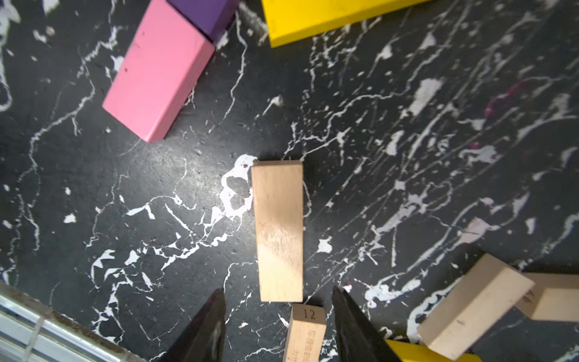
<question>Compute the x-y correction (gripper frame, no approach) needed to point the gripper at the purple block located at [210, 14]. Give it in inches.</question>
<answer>1.3 in to the left, then 4.4 in up</answer>
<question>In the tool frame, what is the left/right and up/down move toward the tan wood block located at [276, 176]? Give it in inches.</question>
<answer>0.1 in to the left, then 1.6 in up</answer>
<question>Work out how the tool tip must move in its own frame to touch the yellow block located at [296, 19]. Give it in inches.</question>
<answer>0.2 in to the right, then 4.3 in up, then 2.0 in forward</answer>
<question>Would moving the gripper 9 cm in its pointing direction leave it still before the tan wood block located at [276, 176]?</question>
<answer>no</answer>
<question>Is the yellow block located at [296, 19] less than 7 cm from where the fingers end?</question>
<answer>no</answer>
